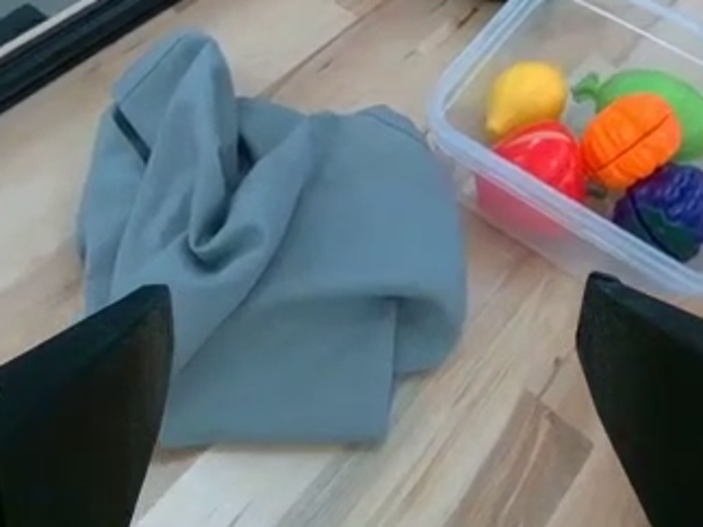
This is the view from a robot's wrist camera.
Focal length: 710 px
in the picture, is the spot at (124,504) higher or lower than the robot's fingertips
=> lower
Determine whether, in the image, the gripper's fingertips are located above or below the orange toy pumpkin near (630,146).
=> below
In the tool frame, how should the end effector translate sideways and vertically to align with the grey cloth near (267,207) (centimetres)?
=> left 2.7 cm; down 5.6 cm
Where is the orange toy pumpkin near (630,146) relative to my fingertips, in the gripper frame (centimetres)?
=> right 15.5 cm; down 4.6 cm; forward 24.9 cm
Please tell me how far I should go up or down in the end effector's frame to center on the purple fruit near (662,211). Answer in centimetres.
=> down 7.5 cm
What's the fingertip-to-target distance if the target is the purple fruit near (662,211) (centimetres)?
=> 29.5 cm
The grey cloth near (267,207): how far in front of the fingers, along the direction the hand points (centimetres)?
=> 18.8 cm
